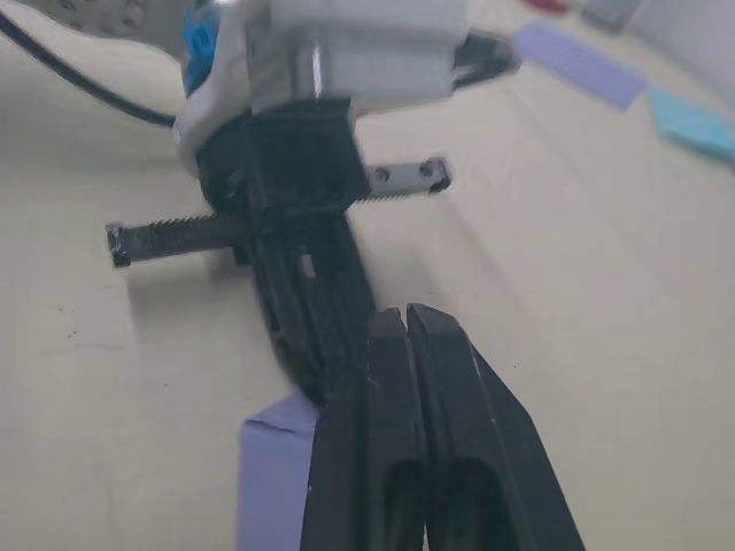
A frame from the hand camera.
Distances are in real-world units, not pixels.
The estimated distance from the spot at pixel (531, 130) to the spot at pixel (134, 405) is 351 mm.
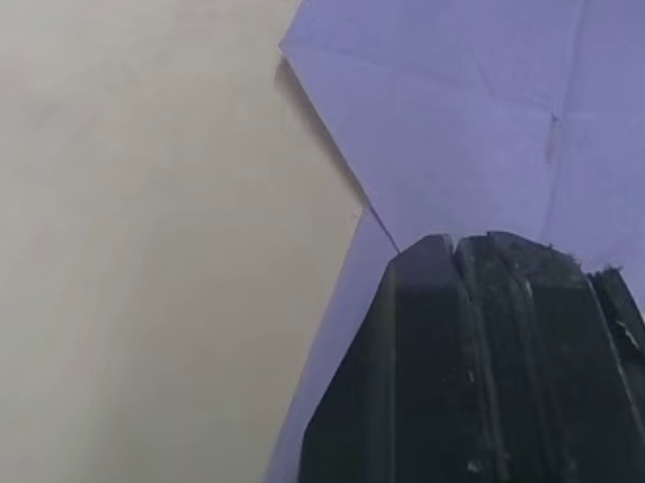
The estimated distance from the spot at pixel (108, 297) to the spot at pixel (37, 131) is 31 mm.
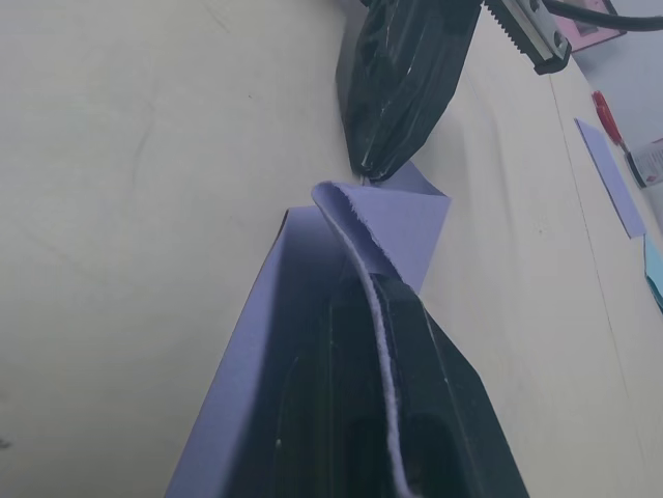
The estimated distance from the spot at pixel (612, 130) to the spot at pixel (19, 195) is 671 mm.
